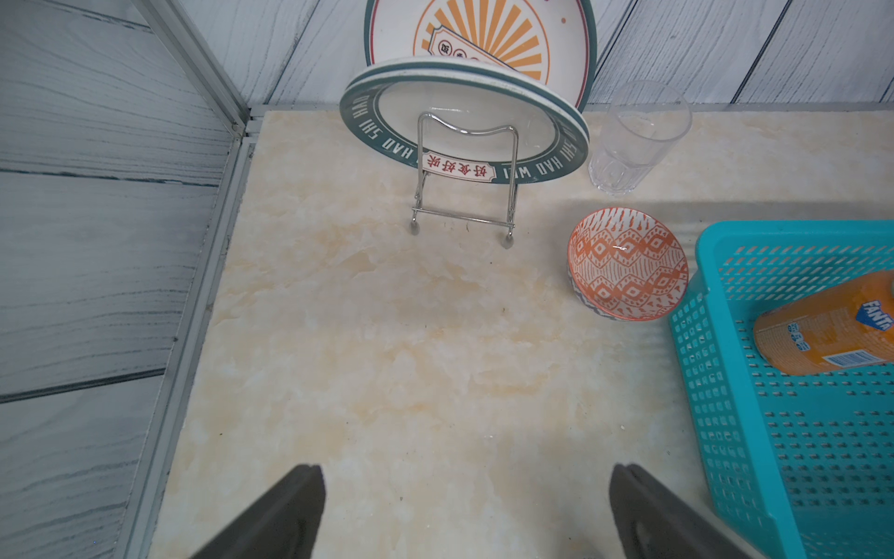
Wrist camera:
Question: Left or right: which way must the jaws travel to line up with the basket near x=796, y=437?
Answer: right

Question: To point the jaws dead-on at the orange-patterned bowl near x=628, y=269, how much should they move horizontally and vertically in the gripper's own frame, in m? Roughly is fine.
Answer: right by 0.19 m / down by 0.04 m

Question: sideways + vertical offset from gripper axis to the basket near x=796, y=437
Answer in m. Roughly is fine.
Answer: right by 0.32 m / down by 0.16 m

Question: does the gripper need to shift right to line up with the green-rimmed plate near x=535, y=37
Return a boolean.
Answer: true

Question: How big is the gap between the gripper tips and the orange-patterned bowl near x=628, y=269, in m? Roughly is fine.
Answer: roughly 0.32 m

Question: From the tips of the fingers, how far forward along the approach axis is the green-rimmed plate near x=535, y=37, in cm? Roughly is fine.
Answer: roughly 26 cm

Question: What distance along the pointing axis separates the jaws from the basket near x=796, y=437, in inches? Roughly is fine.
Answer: roughly 6 in

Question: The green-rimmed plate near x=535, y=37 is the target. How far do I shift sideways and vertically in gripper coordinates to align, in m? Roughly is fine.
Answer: right by 0.06 m / up by 0.15 m

